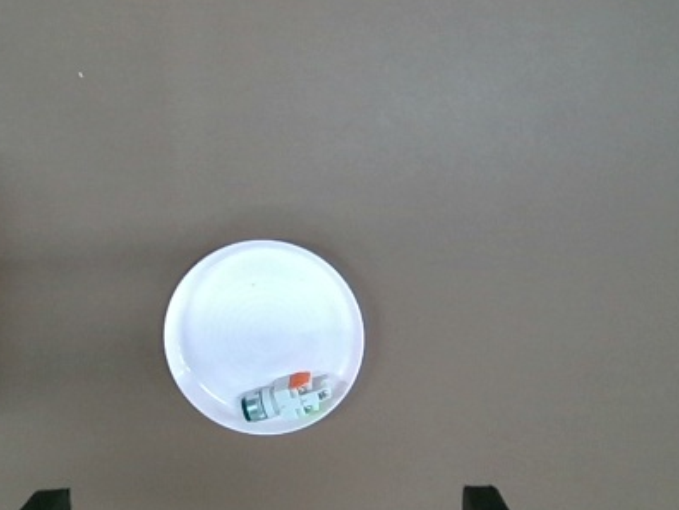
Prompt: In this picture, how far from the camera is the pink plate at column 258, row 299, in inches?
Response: 24.3 inches

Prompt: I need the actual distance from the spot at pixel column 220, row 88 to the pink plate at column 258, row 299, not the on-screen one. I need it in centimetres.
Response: 19.6 centimetres

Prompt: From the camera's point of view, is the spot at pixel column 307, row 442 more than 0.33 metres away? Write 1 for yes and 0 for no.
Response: 1

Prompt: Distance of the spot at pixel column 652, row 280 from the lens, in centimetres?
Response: 62.5 centimetres

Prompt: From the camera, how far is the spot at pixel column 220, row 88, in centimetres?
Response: 59.6 centimetres

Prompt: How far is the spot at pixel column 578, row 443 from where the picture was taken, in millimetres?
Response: 646 millimetres

